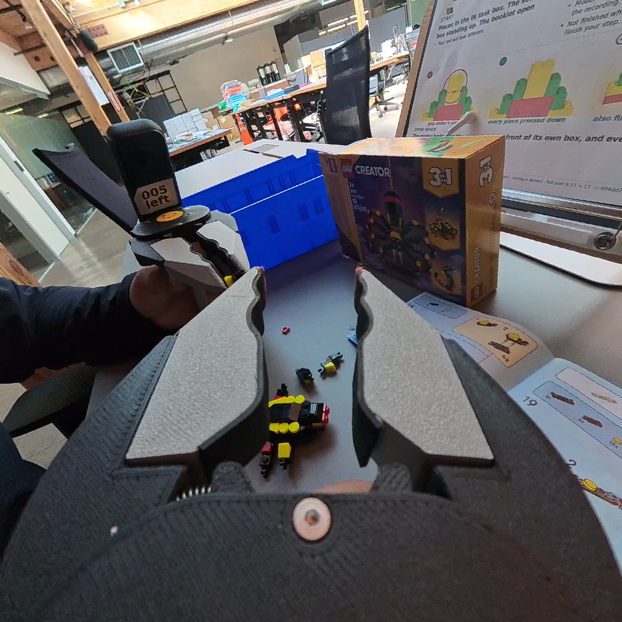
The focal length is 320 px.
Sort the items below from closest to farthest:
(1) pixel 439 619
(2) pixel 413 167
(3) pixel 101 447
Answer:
(1) pixel 439 619 → (3) pixel 101 447 → (2) pixel 413 167

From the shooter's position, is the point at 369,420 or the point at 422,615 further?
the point at 369,420

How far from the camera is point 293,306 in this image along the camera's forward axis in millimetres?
388

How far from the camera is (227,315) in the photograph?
0.335 ft

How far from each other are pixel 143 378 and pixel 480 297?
0.301 m

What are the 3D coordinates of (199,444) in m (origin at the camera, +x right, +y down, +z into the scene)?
(-0.023, 0.027, 0.065)

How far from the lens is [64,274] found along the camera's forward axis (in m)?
3.441

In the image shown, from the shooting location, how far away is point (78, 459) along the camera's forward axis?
0.205 ft

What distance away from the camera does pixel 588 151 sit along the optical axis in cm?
23.0

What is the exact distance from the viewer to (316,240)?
48.0cm

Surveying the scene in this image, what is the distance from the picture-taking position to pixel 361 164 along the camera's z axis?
31.0 centimetres

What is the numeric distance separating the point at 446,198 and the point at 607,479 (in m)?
0.201

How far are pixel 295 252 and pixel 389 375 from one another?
1.361 ft

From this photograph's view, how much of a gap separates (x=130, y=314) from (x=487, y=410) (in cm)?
40.0

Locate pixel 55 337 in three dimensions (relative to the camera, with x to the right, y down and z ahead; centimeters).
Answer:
(-32.1, 3.2, 39.9)

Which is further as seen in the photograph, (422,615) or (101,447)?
(101,447)

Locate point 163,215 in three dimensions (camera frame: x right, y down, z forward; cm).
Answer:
(-14.8, -9.7, 31.3)

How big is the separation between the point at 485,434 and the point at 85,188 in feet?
3.966

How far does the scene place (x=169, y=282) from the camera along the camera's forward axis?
12.38 inches

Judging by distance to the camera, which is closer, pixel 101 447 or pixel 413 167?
pixel 101 447

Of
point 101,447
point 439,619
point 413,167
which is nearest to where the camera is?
point 439,619

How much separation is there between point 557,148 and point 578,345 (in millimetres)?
155

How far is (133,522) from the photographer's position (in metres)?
0.051
